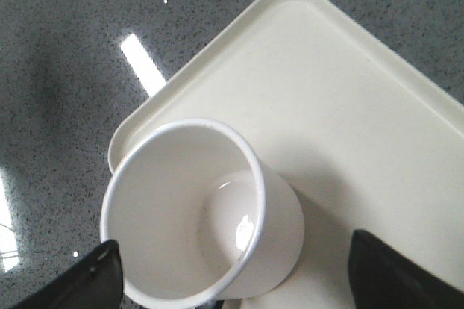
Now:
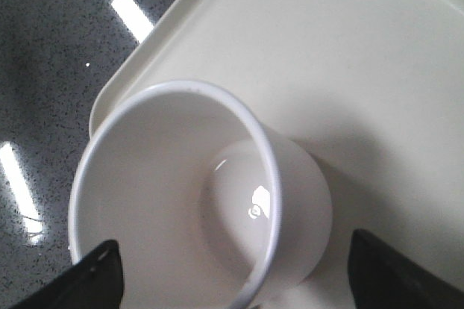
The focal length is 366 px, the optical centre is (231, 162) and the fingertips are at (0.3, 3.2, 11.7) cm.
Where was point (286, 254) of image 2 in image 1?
[264, 258]
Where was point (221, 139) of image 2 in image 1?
[221, 169]
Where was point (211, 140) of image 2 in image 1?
[213, 167]
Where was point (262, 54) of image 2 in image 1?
[259, 105]
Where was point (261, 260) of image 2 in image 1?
[242, 257]
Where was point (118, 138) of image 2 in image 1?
[146, 157]
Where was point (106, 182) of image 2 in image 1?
[130, 190]
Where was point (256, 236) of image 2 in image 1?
[240, 249]
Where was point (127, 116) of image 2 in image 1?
[155, 141]
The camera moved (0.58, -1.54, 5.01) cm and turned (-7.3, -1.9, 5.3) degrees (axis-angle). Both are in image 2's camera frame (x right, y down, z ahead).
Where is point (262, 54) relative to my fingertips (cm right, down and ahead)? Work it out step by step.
In image 1: (259, 105)
Lens distortion: small
Corrected for the turn = (259, 105) rotated by (7.3, 1.9, -5.3) degrees = (264, 53)
Parallax in x = 264 - 262 = 2 px, too small to triangulate
Depth ~ 22.6 cm
Right of the camera = (x - centre x) * depth / focal length = (262 - 231) * 22.6 / 366 = 1.9 cm
Down from the camera = (y - centre y) * depth / focal length = (54 - 162) * 22.6 / 366 = -6.7 cm
From the fingertips = (right, down, depth) - fingertips = (1.9, -6.7, 22.6) - (0.3, 3.2, 11.7) = (1.6, -9.9, 10.9) cm
Would the fingertips close on that exact spot? no
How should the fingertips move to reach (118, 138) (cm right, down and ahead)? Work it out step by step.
In image 1: (146, 157)
Lens distortion: small
Corrected for the turn = (146, 157) rotated by (7.3, 1.9, -5.3) degrees = (156, 118)
Parallax in x = 156 - 118 = 38 px
Pixels from centre = 156 - 231 = -75 px
Depth = (focal length * move right - pixels from centre * move ahead) / parallax = (366 * 0.58 - (-75) * 5.01) / 38 = (212.28 - (-375.75)) / 38 = 588.03 / 38 = 15.5 cm
Right of the camera = (x - centre x) * depth / focal length = (118 - 231) * 15.5 / 366 = -4.8 cm
Down from the camera = (y - centre y) * depth / focal length = (138 - 162) * 15.5 / 366 = -1.0 cm
From the fingertips = (right, down, depth) - fingertips = (-4.8, -1.0, 15.5) - (0.3, 3.2, 11.7) = (-5.1, -4.2, 3.8) cm
Would the fingertips close on that exact spot? no
